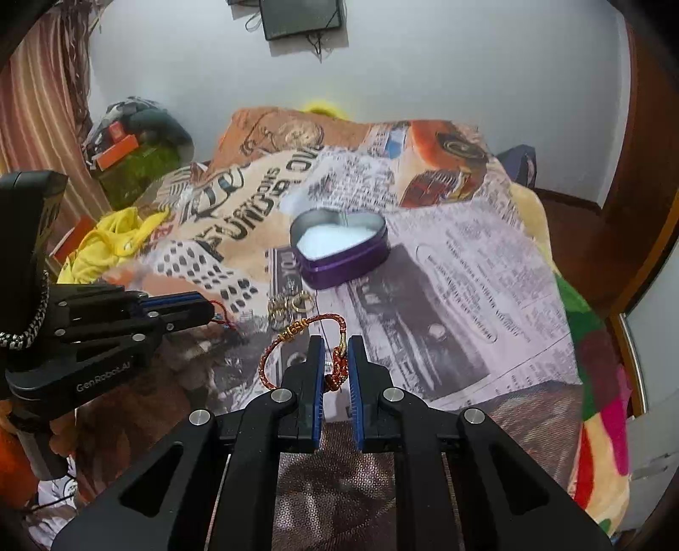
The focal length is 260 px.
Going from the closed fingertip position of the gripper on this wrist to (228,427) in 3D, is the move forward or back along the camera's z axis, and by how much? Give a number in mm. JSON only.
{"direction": "back", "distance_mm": 64}

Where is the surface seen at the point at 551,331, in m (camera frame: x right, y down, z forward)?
(0.191, 0.044, 0.165)

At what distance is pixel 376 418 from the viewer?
7.1cm

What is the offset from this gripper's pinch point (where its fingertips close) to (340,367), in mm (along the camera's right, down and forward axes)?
(3, 3, -15)

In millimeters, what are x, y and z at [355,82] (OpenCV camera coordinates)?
(126, -1027, 1072)

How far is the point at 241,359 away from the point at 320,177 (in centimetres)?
26.9

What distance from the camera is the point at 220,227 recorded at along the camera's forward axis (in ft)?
0.945

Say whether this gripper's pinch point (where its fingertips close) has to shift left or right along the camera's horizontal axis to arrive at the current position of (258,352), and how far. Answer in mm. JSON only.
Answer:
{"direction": "left", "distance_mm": 57}

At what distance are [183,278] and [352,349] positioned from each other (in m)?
0.205

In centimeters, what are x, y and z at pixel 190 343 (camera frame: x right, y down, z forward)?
(-10.8, 4.9, 17.7)

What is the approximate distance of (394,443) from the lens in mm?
64

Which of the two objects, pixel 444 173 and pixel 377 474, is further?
pixel 444 173

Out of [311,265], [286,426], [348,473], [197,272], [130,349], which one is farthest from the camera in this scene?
[197,272]

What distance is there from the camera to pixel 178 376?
15.5 cm

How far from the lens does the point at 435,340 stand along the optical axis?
174 millimetres

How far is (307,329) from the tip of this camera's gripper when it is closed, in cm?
7.5

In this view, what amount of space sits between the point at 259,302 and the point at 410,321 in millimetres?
132

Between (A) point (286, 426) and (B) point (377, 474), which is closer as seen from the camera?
(A) point (286, 426)

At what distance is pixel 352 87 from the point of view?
1098 millimetres

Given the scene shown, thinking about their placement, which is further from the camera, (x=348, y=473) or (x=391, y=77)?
(x=391, y=77)

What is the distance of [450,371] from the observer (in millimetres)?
152

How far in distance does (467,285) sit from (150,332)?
24.2cm

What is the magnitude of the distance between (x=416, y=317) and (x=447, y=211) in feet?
0.594

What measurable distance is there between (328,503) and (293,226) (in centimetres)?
25.1

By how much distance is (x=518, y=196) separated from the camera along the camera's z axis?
15.13 inches

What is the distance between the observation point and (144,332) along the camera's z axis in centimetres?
11.2

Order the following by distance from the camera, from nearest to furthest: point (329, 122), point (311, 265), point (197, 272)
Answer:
point (311, 265)
point (197, 272)
point (329, 122)
